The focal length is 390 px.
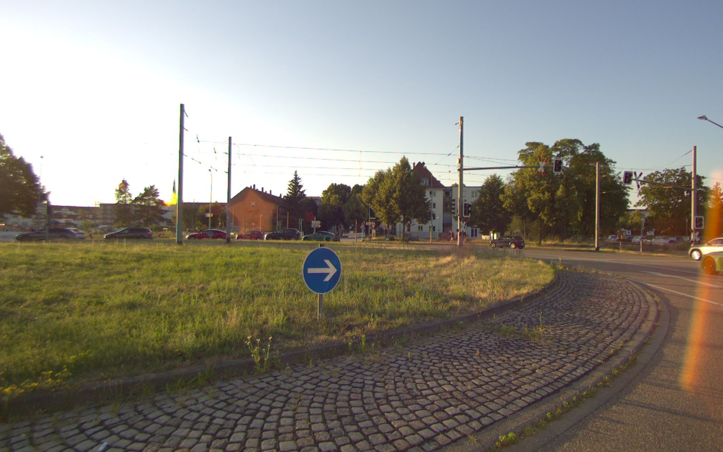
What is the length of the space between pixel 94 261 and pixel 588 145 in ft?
180

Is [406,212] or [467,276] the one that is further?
[406,212]

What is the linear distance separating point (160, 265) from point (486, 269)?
9152 mm

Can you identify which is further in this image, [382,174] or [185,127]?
[382,174]

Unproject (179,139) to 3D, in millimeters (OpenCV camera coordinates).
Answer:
(-11216, -5144, 24527)

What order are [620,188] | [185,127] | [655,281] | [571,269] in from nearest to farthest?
[655,281] → [571,269] → [185,127] → [620,188]

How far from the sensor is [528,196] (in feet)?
144

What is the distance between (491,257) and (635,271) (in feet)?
16.6

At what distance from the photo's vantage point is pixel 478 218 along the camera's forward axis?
196 feet

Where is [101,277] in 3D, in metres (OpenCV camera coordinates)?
(-5.31, 1.01, 8.17)

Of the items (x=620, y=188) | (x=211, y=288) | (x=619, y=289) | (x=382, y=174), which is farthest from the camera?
(x=382, y=174)

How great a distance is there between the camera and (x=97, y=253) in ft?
39.2

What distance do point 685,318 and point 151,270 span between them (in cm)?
1076

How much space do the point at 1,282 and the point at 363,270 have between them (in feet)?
23.0

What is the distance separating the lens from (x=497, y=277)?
961 cm

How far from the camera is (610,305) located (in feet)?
23.5

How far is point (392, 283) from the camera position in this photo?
7.99 meters

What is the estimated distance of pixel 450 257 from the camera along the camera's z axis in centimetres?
1602

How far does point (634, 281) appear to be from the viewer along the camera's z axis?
11.5 metres

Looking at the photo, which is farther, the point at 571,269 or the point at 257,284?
the point at 571,269

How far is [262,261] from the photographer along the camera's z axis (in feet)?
36.0

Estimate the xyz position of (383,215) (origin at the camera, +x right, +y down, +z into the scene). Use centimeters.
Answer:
(352, -158, 6184)

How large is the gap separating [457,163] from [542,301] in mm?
19742
